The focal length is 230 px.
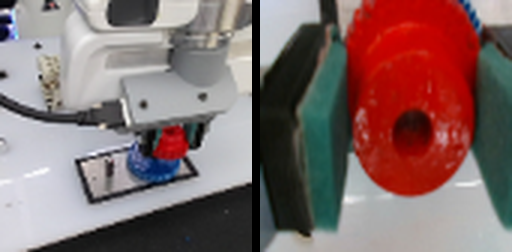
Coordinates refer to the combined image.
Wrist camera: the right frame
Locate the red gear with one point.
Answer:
(408, 97)

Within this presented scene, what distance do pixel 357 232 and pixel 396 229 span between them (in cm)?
7.0

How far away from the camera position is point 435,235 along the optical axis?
37.9 centimetres

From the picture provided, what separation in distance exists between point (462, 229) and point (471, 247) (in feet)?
0.176

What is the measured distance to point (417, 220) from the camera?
37.0 cm

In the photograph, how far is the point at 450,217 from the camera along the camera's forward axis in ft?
1.208

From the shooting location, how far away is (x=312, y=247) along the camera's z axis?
0.390 meters

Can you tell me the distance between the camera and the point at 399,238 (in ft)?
1.247

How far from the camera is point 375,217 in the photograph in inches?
14.51

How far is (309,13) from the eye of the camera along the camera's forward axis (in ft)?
1.024

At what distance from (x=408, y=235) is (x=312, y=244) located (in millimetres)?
186

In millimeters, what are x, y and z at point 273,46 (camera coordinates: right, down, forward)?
(-182, -129, 325)

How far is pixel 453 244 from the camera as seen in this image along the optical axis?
38.6 centimetres

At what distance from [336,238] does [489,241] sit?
0.958 ft

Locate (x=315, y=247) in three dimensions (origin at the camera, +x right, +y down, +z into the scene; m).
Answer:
(-0.138, 0.234, 0.391)
